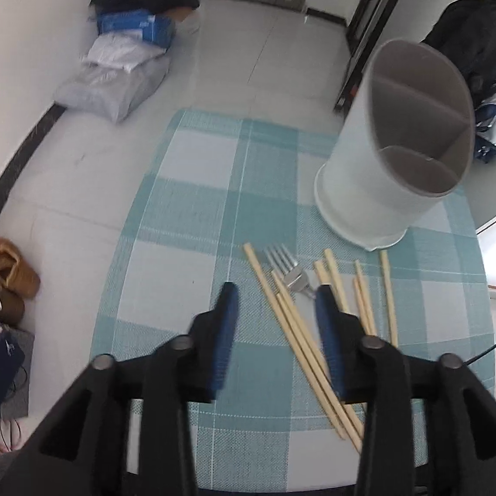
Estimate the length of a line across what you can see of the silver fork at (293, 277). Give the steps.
Actual size ≈ 5.6 cm
Opposite edges: (272, 246), (308, 297)
Size in pixels = √((308 − 272)² + (297 − 246)²) = 62 px
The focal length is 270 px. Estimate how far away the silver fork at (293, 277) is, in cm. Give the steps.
Depth = focal length × actual size ÷ size in pixels = 270 × 5.6 ÷ 62 = 24.4 cm
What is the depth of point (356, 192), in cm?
21.0
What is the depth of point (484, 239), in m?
0.430
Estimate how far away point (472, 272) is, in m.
0.284
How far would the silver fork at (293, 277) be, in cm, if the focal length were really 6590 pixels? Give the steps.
Depth = focal length × actual size ÷ size in pixels = 6590 × 5.6 ÷ 62 = 595.2 cm
